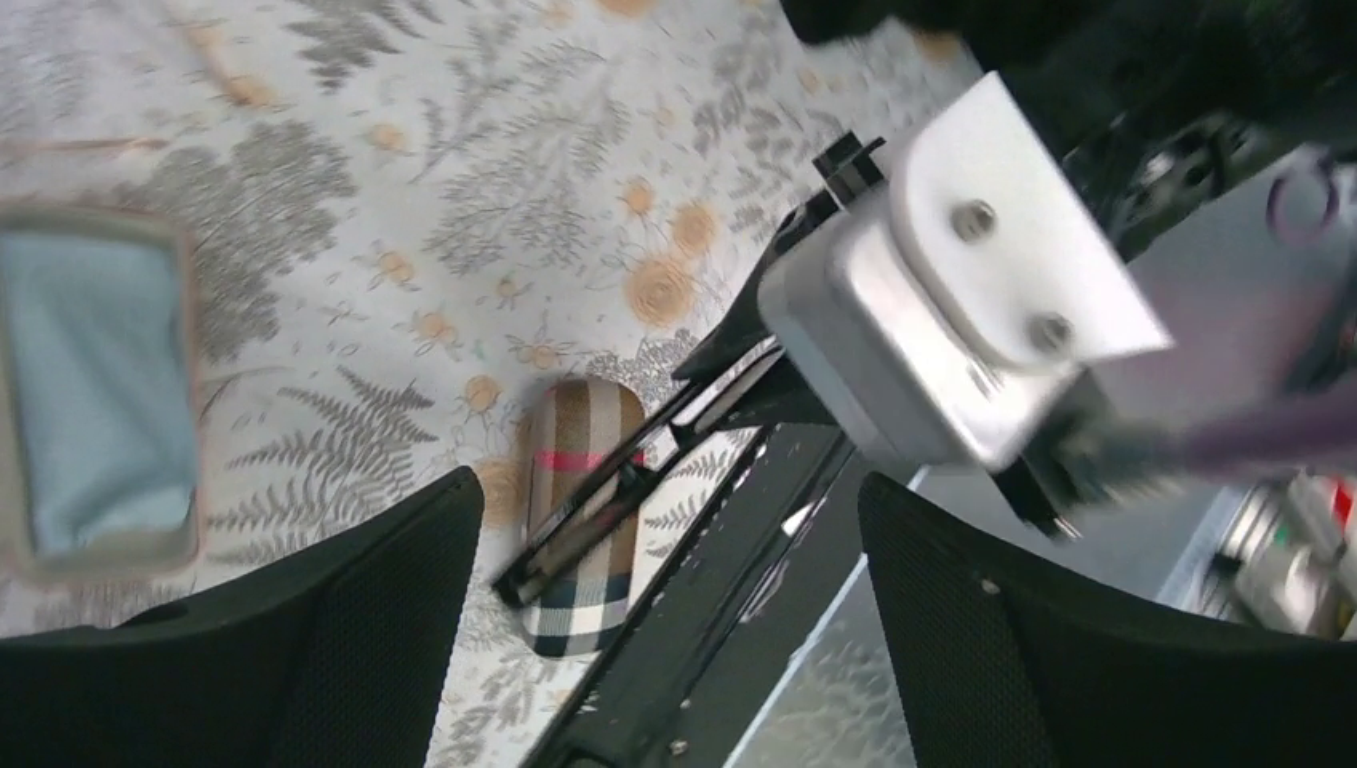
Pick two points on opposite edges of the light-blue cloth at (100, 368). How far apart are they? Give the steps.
Actual size ≈ 12.7 cm
Edge pixels: (83, 237), (122, 529)
Size in the image = sqrt((122 - 83)^2 + (529 - 237)^2) = 295 px
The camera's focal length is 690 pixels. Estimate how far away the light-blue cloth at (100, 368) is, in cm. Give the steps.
Distance = focal length * actual size / size in the image = 690 * 12.7 / 295 = 29.7 cm
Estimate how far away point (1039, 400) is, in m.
0.10
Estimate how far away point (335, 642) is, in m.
0.08
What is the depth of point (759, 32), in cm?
40.4
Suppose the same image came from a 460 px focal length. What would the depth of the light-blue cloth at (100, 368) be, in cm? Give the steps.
Distance = focal length * actual size / size in the image = 460 * 12.7 / 295 = 19.8 cm
